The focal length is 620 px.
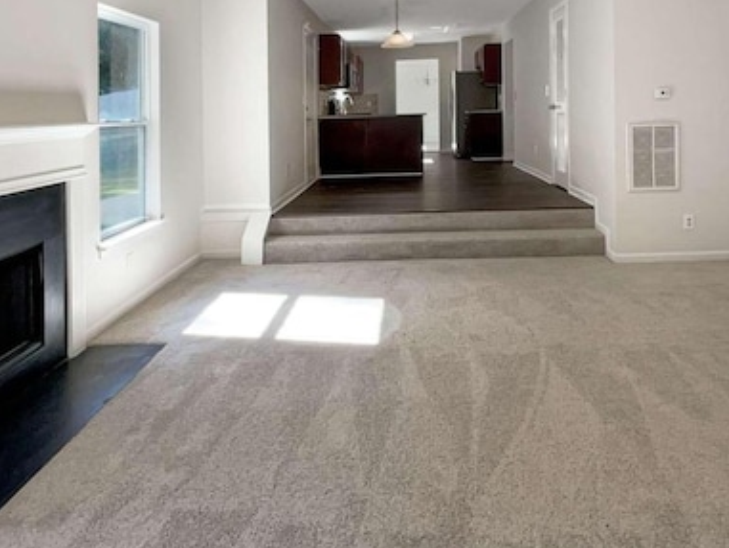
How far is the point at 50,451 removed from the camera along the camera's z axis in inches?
97.6

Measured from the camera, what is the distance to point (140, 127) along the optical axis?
4462mm

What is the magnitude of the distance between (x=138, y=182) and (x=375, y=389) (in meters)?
2.68

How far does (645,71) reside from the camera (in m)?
4.75

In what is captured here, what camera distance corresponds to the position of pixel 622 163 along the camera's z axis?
4.90 metres

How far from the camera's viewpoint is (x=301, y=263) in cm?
533

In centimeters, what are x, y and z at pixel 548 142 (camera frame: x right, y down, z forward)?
(229, -164, 747)

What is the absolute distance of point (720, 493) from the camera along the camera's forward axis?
1.98 m

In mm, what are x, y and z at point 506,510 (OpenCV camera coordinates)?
(433, 707, 1950)

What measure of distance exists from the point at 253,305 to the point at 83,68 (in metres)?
1.77

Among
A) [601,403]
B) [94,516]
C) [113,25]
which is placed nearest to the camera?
[94,516]

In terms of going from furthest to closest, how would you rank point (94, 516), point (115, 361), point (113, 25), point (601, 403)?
point (113, 25)
point (115, 361)
point (601, 403)
point (94, 516)

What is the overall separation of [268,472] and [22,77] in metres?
2.21

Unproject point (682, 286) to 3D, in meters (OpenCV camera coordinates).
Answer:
(2.24, 0.08, 4.29)

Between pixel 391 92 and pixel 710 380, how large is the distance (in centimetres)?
1116

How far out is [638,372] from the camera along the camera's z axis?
292cm

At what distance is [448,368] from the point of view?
305cm

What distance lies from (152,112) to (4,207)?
1895 millimetres

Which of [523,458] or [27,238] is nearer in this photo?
[523,458]

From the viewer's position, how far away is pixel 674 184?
4.89 metres

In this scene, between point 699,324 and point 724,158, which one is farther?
point 724,158

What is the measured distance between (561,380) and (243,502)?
1537 millimetres

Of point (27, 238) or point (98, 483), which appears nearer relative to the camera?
point (98, 483)
